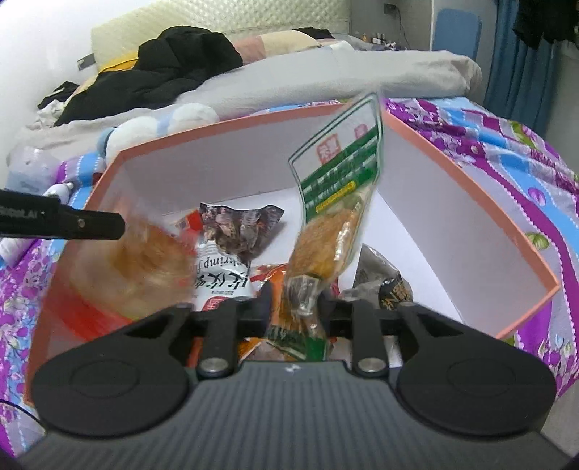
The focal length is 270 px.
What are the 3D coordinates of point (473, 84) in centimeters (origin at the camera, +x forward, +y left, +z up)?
(71.2, -64.2, 50.3)

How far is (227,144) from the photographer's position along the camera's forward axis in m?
0.319

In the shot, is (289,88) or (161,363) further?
(289,88)

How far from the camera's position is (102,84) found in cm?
56.7

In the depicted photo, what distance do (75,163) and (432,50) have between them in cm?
196.1

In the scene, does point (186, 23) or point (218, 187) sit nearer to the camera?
point (218, 187)

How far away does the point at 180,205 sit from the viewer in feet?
1.184

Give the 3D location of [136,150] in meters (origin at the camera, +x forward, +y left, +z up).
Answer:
(0.291, 0.200, 0.094)

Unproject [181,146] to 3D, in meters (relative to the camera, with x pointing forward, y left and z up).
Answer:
(0.305, 0.141, 0.096)

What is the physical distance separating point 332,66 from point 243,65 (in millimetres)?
350

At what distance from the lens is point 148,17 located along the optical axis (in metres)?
1.168

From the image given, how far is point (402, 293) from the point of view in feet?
0.653

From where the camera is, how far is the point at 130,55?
125.9cm

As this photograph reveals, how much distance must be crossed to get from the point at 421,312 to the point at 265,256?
0.757 feet

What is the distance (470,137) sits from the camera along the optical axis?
0.418 m

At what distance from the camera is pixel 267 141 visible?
1.079ft

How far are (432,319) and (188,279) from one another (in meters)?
0.206

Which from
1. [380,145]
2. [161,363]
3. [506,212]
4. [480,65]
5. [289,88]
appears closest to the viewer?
[161,363]

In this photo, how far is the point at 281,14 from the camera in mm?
1388

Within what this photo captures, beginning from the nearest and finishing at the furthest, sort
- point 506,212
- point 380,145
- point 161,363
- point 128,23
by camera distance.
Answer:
point 161,363, point 380,145, point 506,212, point 128,23

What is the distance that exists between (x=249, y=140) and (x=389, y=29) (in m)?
2.018

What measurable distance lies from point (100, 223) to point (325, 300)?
0.140m

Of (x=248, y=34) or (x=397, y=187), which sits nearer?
(x=397, y=187)
